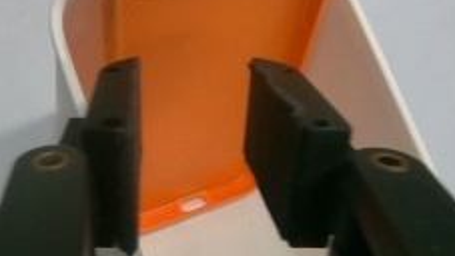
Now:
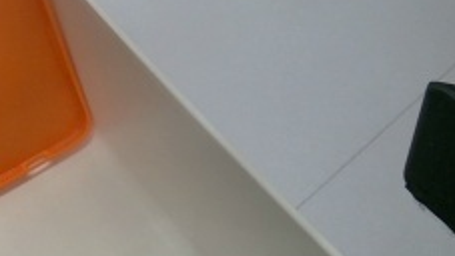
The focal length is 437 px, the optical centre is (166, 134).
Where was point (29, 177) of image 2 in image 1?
[180, 218]
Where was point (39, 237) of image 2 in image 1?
out of view
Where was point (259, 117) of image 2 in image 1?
hidden
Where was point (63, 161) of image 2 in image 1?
[217, 205]
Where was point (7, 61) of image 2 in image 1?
[223, 98]
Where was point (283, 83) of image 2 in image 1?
out of view
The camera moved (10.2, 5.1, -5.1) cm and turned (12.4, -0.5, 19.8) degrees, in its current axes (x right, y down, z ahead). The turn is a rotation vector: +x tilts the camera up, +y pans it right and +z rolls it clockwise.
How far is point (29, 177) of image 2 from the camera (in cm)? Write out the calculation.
Match in image 1: (180, 218)
Lens distortion: small
Without the rotation = (180, 218) rotated by (-12.4, 0.5, -19.8) degrees = (231, 309)
Parallax in x = 231 - 29 = 202 px
Pixels from centre = 231 - 166 = 65 px
Depth = (focal length × move right - pixels from centre × move ahead) / parallax = (437 × 10.2 - 65 × (-5.1)) / 202 = (4457.4 - (-331.5)) / 202 = 4788.9 / 202 = 23.7 cm
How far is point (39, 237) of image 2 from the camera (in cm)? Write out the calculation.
Match in image 1: out of view, so can't triangulate
Depth ≈ 22.2 cm
